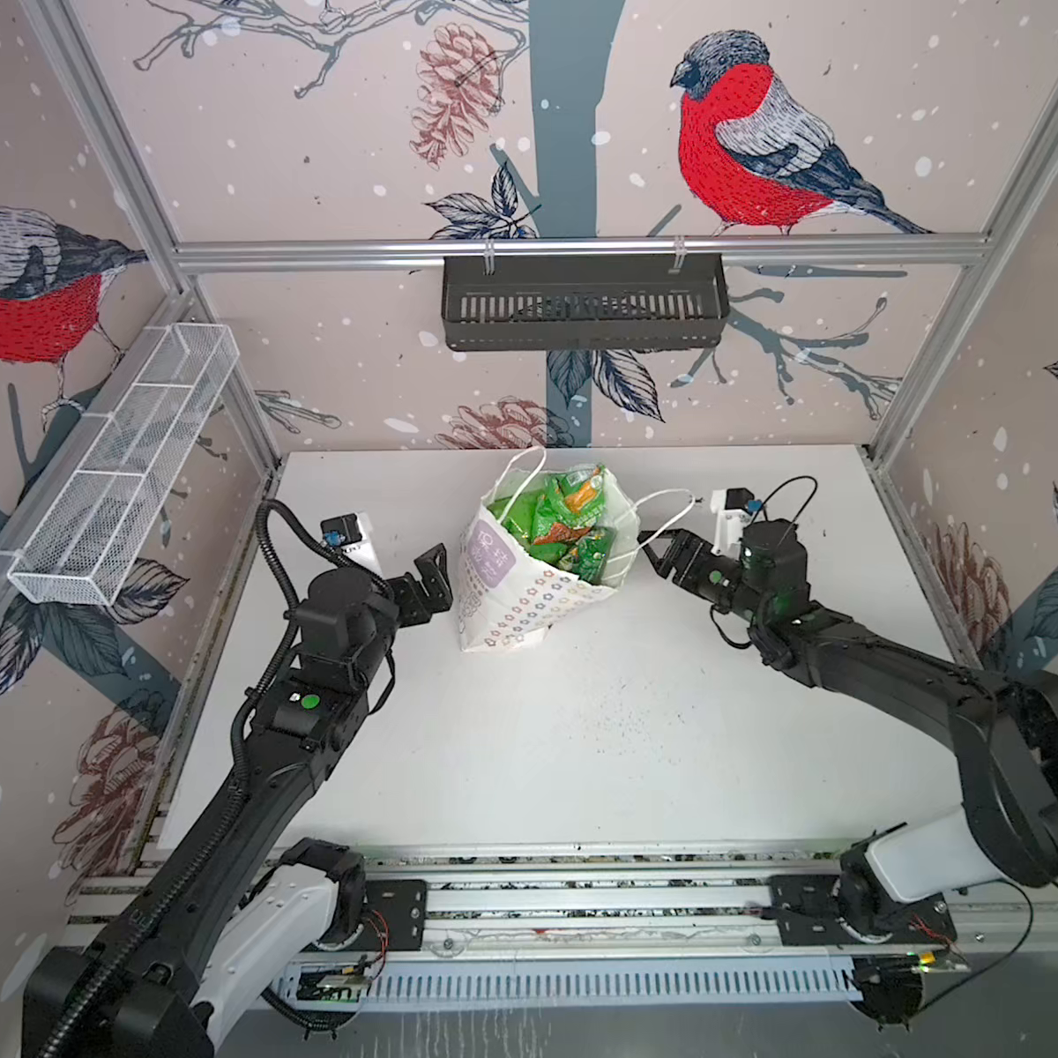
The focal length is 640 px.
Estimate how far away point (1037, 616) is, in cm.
87.1
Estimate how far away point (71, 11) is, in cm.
72.7
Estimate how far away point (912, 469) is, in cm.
118.3
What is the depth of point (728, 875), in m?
0.78
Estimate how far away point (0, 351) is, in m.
0.67
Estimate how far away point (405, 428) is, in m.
1.22
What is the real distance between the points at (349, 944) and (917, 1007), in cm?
62.4
